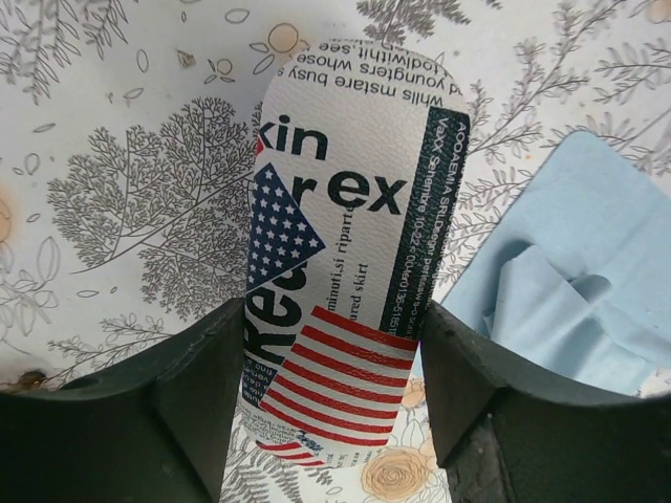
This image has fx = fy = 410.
What lateral offset separates the light blue cloth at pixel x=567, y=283 from the gripper's fingertips (inches)? Use a full sentence.
To be in line with the light blue cloth, the fingertips should slide 4.3 in right.
